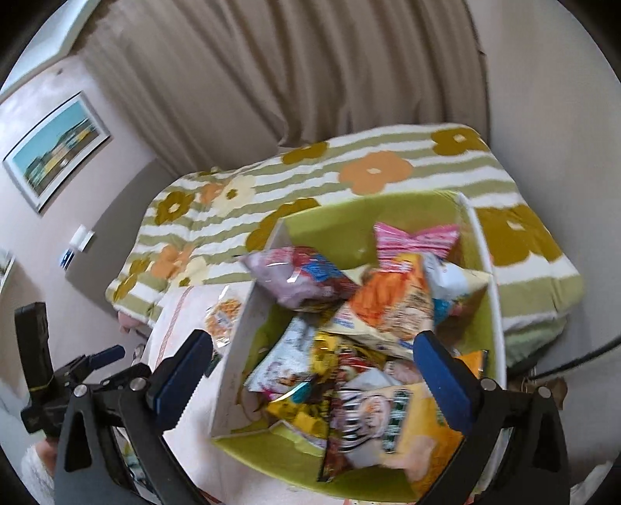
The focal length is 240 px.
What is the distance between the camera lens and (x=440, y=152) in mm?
738

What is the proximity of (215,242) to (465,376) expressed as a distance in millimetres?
1000

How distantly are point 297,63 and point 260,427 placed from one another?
54.51 inches

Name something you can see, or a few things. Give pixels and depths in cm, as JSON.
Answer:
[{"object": "snack packets", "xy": [373, 350], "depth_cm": 17.9}, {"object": "green box", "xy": [361, 229], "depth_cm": 31.8}]

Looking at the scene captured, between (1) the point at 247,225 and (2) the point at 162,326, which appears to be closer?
(2) the point at 162,326

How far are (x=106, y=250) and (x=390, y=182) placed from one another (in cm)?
149.0

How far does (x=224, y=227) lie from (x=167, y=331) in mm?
610

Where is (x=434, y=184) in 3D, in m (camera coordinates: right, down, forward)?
(0.390, -0.254, 0.655)

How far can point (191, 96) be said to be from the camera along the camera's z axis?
1088 millimetres

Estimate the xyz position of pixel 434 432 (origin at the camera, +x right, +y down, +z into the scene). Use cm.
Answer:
(7.0, 9.4, 9.6)

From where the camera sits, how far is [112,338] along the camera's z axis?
0.99 metres

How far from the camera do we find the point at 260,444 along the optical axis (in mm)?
194

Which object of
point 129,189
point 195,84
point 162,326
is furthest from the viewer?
point 129,189

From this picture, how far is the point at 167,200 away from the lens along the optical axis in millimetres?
1266

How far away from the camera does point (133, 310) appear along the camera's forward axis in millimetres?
809

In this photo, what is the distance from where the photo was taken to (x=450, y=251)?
25.5cm

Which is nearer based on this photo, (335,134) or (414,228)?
(414,228)

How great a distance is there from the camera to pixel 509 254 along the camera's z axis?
1.251ft
